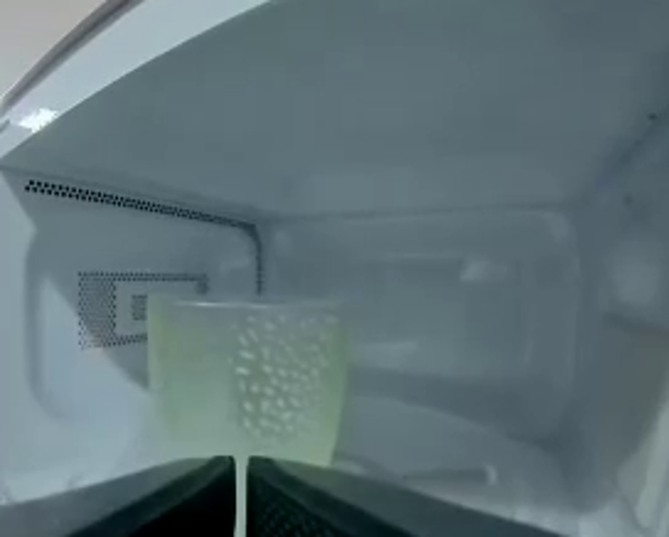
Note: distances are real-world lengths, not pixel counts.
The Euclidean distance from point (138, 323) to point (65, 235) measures 10.1 centimeters.
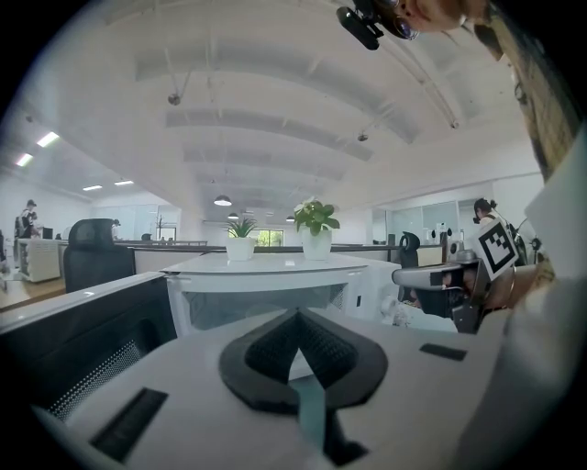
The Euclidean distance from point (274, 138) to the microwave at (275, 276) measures 361.7 centimeters.
